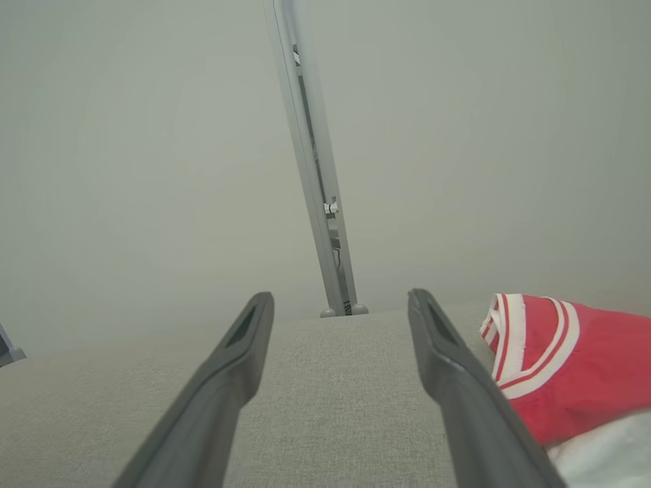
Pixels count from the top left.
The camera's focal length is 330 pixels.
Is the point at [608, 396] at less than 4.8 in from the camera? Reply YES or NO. NO
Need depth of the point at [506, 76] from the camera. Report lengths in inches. The range from the camera to the point at [506, 76] is 23.1 in.
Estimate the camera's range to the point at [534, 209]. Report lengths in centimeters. From where the picture was taken, the point at [534, 209] is about 63.9 cm away.
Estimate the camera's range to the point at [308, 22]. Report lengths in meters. The range from the camera to the point at [308, 22] is 0.607 m.
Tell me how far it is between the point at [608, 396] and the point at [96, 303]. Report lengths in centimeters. The direct distance between the point at [608, 396] and the point at [96, 303] works out to 99.6 cm.
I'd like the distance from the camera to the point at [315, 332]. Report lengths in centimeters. Seen from the camera, the point at [315, 332] lies at a depth of 43.2 cm.
